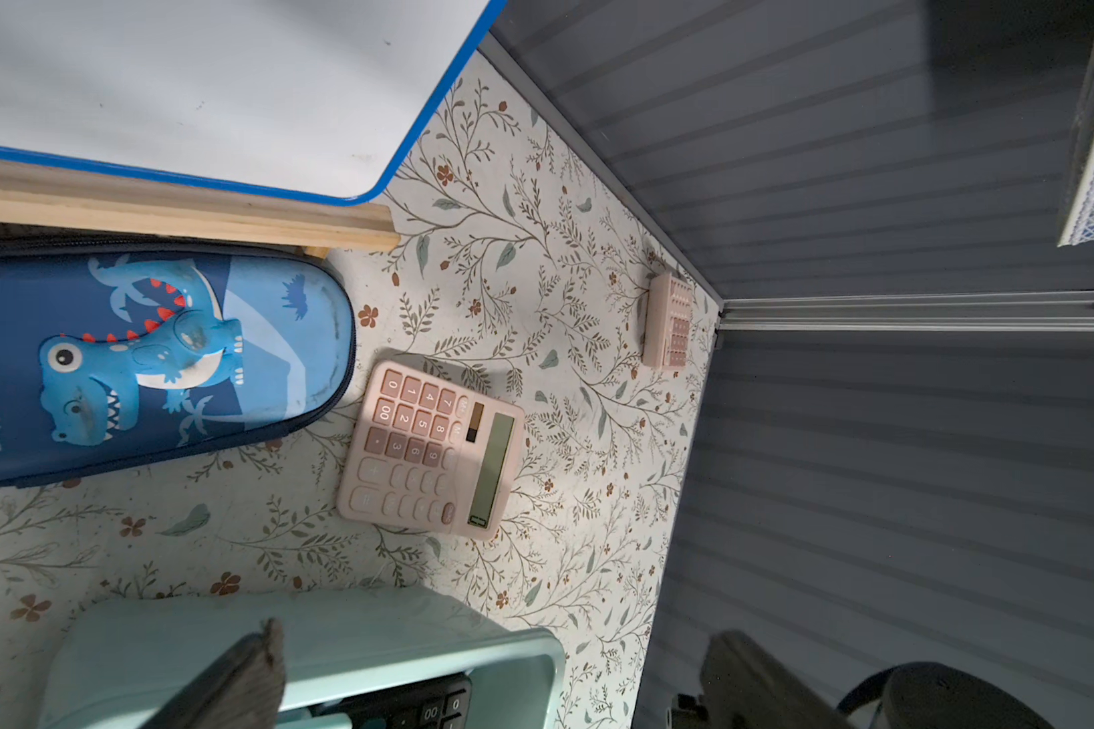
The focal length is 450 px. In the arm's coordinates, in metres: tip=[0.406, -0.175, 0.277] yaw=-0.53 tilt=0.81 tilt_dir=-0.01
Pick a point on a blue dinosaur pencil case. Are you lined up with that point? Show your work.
Blue dinosaur pencil case: at (44, 360)
Going straight down, the gripper lands at: (210, 452)
Offset right in the picture ≈ -0.071 m
Offset up in the picture ≈ 0.057 m
Picture right, in the arm's axes = (cos(yaw), sin(yaw)) = (cos(-0.53), sin(-0.53)) = (0.863, -0.506)
Picture up, in the arm's axes = (-sin(yaw), cos(yaw)) = (0.506, 0.863)
Move = offset right × picture right + offset up × picture up = -0.071 × (0.863, -0.506) + 0.057 × (0.506, 0.863) = (-0.032, 0.085) m
New position = tip + move = (0.406, -0.175) + (-0.032, 0.085) = (0.374, -0.090) m
Distance to move = √((-0.032)² + 0.085²) = 0.091 m
Lined up (within 0.02 m)? 0.091 ≥ 0.02, so no
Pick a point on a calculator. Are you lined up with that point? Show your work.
Calculator: at (432, 463)
Going straight down, the gripper lands at: (210, 452)
Offset right in the picture ≈ 0.154 m
Offset up in the picture ≈ -0.027 m
Picture right, in the arm's axes = (cos(yaw), sin(yaw)) = (cos(-0.53), sin(-0.53)) = (0.863, -0.506)
Picture up, in the arm's axes = (-sin(yaw), cos(yaw)) = (0.506, 0.863)
Move = offset right × picture right + offset up × picture up = 0.154 × (0.863, -0.506) + (-0.027) × (0.506, 0.863) = (0.119, -0.101) m
New position = tip + move = (0.406, -0.175) + (0.119, -0.101) = (0.525, -0.276) m
Distance to move = √(0.119² + (-0.101)²) = 0.156 m
Lined up (within 0.02 m)? 0.156 ≥ 0.02, so no
